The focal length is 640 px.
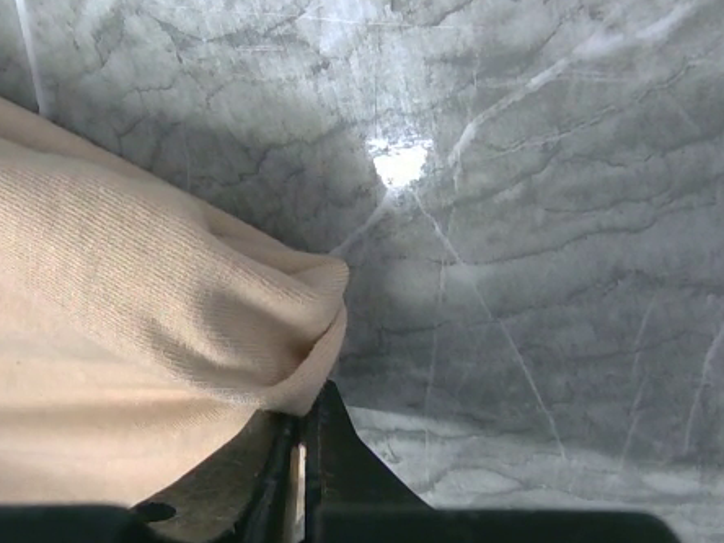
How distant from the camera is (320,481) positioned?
0.084m

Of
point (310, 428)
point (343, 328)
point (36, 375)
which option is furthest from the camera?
point (36, 375)

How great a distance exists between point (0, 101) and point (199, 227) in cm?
6.0

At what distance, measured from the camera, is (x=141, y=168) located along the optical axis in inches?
5.39

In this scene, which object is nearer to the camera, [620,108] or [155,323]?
[620,108]

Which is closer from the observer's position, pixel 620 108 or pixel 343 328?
pixel 620 108

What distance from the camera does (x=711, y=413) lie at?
118 mm

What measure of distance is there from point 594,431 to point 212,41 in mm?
105

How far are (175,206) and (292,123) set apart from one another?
27mm

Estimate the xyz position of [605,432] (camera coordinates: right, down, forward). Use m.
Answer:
(0.049, 0.032, 0.129)

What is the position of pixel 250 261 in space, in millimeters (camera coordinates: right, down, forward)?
(-21, -2, 120)

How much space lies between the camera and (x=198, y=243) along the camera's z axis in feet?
0.386

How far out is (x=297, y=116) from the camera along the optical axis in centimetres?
11.8

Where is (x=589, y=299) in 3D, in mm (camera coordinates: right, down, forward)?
(40, 5, 115)

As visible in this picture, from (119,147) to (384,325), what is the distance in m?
0.068

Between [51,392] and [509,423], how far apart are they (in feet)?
0.411

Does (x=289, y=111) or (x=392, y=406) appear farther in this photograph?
(x=392, y=406)

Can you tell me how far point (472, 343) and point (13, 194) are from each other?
0.308ft

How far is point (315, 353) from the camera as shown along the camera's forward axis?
0.126 metres

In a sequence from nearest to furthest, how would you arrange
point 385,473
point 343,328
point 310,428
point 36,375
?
point 385,473
point 310,428
point 343,328
point 36,375

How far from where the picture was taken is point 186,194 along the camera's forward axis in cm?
12.7

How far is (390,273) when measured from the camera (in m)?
0.128

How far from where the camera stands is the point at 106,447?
17.7cm
